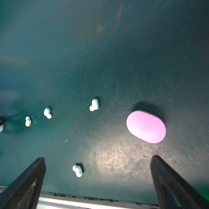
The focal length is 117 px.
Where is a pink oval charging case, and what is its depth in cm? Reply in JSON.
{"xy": [145, 126], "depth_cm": 18.2}
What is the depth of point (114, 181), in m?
0.24
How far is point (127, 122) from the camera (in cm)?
19.8
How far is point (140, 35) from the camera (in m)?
0.21
